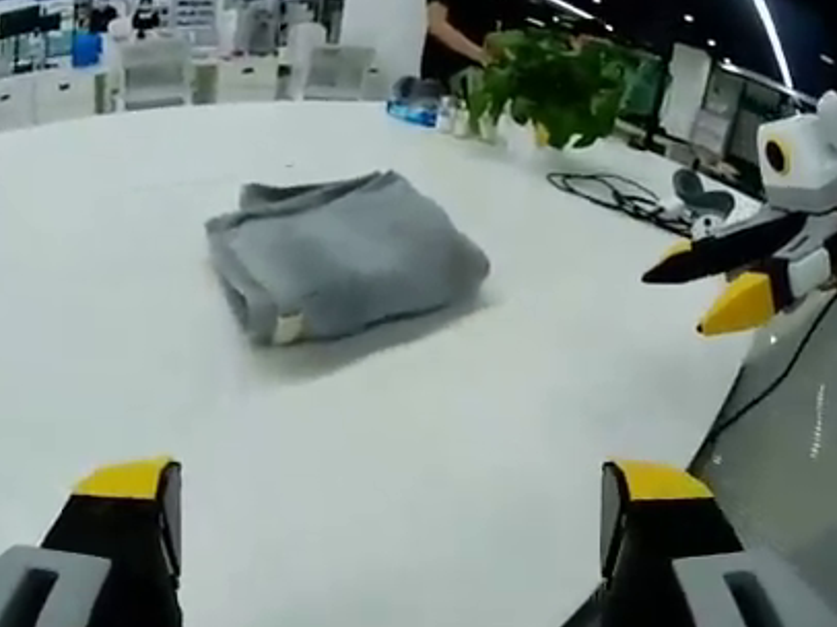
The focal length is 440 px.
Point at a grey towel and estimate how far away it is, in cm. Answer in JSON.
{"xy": [330, 260], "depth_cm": 29.5}
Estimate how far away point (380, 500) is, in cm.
18.9
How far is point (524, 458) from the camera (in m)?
0.224
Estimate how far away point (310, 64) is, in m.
2.683
